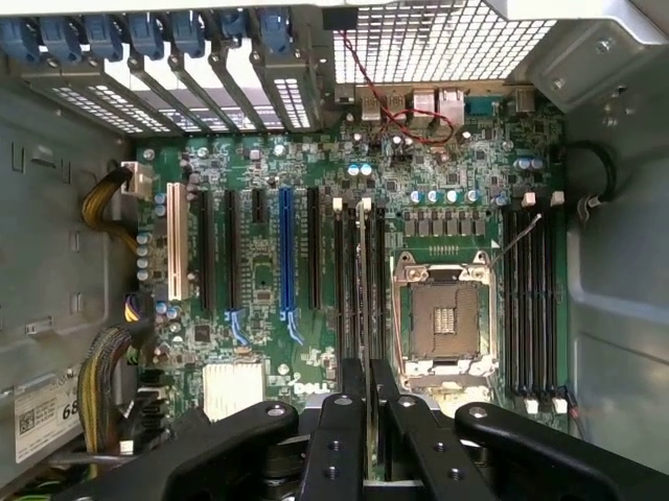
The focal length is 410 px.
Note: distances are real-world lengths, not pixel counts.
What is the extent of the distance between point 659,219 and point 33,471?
362 millimetres

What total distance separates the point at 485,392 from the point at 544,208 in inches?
5.59

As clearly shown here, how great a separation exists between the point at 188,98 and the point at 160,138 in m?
0.085

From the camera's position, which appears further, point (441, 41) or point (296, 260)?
point (296, 260)

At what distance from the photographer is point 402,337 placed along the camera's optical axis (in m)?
0.307

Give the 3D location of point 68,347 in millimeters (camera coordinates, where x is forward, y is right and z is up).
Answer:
(246, -161, -56)

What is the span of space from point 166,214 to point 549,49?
27.1 cm

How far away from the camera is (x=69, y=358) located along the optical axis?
9.74 inches

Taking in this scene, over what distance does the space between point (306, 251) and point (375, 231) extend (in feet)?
0.176

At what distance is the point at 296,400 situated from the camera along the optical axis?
31.0cm

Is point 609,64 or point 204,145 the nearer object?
point 609,64

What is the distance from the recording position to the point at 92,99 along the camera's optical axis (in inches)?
9.25

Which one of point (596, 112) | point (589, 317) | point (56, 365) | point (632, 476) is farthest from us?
point (589, 317)

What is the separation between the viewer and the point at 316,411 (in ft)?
0.369

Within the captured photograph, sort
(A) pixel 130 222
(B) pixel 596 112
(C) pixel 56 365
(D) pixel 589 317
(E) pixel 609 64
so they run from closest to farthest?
(E) pixel 609 64 → (C) pixel 56 365 → (B) pixel 596 112 → (D) pixel 589 317 → (A) pixel 130 222

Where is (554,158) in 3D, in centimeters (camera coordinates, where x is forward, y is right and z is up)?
(30.5, 16.5, 7.3)

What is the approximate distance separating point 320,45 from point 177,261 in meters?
0.177

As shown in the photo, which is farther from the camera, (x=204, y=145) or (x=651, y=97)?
(x=204, y=145)

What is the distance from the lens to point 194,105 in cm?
25.5

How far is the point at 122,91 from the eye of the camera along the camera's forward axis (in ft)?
0.745

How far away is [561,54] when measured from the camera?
217 mm

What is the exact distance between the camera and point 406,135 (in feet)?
1.010

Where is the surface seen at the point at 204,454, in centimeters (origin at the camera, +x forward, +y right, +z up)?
(8.4, -2.7, -4.1)
